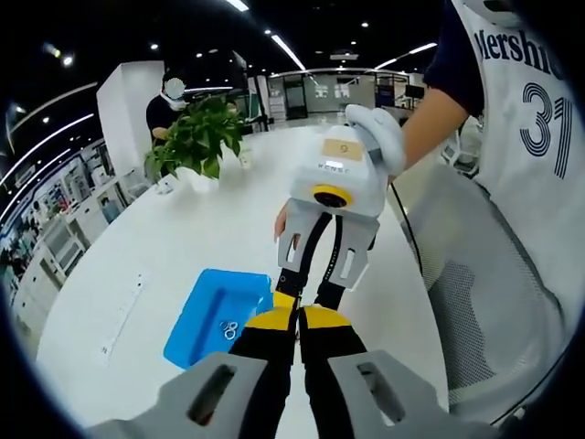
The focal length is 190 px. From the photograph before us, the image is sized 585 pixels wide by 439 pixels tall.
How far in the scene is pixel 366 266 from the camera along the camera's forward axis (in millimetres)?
153

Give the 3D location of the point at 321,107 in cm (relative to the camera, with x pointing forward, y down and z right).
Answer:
(537.4, -360.2, 80.0)

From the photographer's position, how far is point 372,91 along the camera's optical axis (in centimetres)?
474.1

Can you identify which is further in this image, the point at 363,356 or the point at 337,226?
the point at 337,226

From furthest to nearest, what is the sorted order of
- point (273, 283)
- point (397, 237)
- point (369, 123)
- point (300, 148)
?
1. point (300, 148)
2. point (397, 237)
3. point (273, 283)
4. point (369, 123)

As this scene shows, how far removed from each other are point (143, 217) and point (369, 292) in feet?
2.715

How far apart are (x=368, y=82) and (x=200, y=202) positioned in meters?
6.354

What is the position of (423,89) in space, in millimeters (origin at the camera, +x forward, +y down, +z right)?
(3239, -3340, 3244)

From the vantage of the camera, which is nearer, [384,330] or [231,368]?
[231,368]

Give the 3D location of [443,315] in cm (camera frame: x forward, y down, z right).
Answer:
(21.7, 15.6, 24.1)

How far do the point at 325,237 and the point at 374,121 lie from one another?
306 mm

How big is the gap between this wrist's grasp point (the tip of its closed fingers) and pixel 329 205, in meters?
0.073

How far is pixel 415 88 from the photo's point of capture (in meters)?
3.303

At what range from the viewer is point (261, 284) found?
272mm

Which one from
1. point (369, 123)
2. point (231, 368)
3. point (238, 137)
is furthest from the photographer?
point (238, 137)

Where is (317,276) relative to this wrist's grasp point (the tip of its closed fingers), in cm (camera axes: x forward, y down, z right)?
(20.4, 3.8, 3.3)

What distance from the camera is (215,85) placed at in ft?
12.824

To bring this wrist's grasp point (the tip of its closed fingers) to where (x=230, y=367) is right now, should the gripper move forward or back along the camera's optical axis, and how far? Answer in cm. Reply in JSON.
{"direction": "back", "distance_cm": 6.7}

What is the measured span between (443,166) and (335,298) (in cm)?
33.6

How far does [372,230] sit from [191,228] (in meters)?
0.494

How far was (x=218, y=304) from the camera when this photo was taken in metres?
0.287

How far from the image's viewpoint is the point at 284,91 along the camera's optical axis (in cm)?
518.8

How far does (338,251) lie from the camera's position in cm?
15.9

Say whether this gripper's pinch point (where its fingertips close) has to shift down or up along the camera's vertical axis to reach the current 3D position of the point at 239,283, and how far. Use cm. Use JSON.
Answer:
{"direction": "down", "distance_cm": 4.3}

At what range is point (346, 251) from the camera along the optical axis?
0.519 feet

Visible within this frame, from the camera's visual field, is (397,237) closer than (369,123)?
No

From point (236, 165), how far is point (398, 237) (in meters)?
0.790
